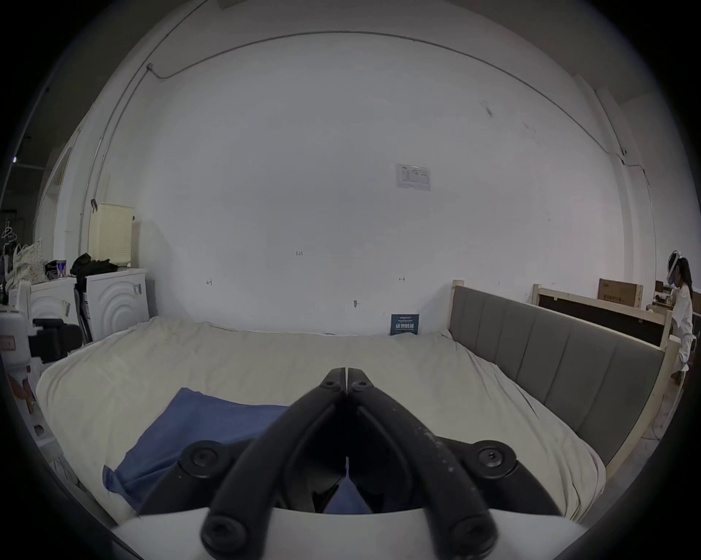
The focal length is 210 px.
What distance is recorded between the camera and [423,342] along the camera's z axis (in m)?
1.038

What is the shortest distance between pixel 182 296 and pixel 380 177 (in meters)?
1.605

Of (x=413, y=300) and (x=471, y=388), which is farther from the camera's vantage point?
(x=413, y=300)

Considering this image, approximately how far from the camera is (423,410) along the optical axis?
0.506 meters

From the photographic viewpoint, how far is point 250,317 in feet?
3.992

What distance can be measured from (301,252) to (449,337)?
39.26 inches

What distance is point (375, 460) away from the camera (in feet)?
0.212

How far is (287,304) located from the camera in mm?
1215

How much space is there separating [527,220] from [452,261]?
2.656 ft

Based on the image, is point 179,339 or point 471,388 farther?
point 179,339

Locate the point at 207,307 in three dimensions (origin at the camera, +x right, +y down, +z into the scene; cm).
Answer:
(-98.6, 18.4, 120.7)

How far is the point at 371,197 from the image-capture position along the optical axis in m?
1.167

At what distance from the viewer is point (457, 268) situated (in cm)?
121.9

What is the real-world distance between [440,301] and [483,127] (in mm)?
1431

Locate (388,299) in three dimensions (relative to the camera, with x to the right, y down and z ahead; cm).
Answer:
(22.7, 11.2, 122.8)

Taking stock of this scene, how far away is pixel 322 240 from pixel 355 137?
2.342 ft

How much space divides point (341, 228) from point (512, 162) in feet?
4.922

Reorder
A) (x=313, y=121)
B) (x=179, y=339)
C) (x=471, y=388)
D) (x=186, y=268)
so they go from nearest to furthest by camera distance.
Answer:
1. (x=471, y=388)
2. (x=179, y=339)
3. (x=313, y=121)
4. (x=186, y=268)

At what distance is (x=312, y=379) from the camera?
2.224 ft

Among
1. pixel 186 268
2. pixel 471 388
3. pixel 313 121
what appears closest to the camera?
pixel 471 388

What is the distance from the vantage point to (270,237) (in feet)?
3.857

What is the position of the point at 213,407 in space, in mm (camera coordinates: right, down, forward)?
(-398, 368, 440)

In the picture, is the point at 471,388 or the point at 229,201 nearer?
the point at 471,388
